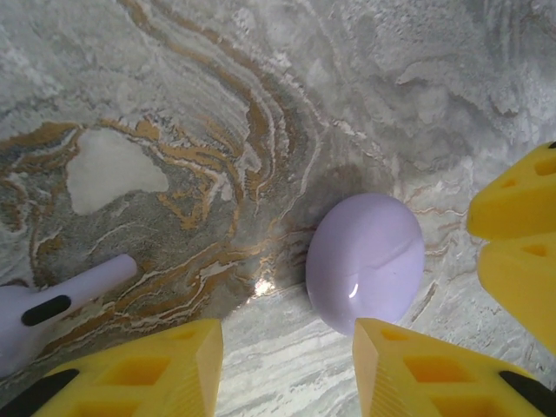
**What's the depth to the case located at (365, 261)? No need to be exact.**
11 cm

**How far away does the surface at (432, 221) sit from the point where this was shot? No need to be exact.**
16 cm

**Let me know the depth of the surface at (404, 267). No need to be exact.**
12 cm

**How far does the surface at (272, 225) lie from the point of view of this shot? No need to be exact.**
11 cm

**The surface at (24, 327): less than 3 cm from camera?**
No

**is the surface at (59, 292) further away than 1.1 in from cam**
Yes

